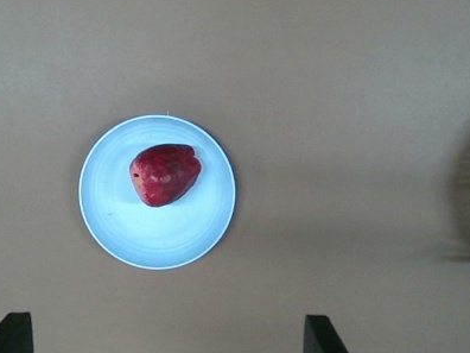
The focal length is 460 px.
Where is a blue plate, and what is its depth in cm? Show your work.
Location: (165, 237)
Endpoints: (80, 192), (234, 192)
Size in pixels = 234 − 80 = 154 px
Real size ≈ 19.7 cm
Distance from the camera = focal length × real size / size in pixels = 460 × 19.7 / 154 = 58.8 cm
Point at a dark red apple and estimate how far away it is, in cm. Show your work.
Location: (165, 169)
Endpoints: (135, 187), (195, 157)
Size in pixels = √((195 − 135)² + (187 − 157)²) = 67 px
Real size ≈ 8.0 cm
Distance from the camera = focal length × real size / size in pixels = 460 × 8.0 / 67 = 54.9 cm
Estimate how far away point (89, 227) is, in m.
0.588
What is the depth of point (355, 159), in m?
0.610
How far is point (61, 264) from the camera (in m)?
0.619
